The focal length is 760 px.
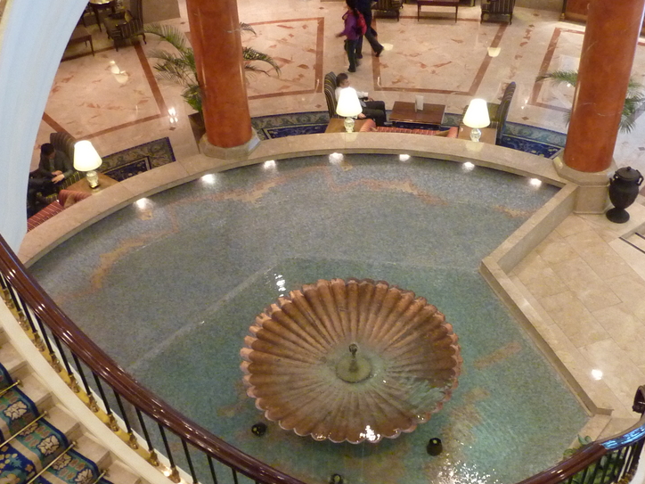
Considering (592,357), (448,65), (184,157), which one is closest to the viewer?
(592,357)

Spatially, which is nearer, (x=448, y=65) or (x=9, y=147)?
(x=9, y=147)

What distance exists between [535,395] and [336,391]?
1.54 metres

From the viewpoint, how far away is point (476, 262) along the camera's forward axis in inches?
270

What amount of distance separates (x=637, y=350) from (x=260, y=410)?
10.4ft

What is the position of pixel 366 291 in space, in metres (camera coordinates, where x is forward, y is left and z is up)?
(5.80, -0.34, -0.38)

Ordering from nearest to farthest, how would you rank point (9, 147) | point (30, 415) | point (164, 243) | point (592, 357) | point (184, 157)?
point (30, 415)
point (9, 147)
point (592, 357)
point (164, 243)
point (184, 157)

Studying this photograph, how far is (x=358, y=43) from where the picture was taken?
10.7m

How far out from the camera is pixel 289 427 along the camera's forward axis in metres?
5.06

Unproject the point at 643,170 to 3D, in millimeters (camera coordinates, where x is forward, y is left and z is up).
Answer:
(8677, -3636, 802)

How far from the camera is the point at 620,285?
270 inches

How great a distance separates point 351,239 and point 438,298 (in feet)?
3.65

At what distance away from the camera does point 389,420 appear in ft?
16.8

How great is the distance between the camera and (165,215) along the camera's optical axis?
25.0 feet

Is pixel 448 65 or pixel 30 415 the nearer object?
pixel 30 415

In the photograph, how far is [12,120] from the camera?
5106mm

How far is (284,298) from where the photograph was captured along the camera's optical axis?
5.88 meters

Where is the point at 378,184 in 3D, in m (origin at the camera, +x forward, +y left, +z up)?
(7.96, -0.58, 0.59)

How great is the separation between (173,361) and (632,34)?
4.92m

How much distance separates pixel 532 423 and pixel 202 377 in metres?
2.46

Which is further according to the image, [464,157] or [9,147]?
[464,157]

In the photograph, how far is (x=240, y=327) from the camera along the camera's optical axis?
20.3ft

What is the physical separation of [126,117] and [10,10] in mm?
4955
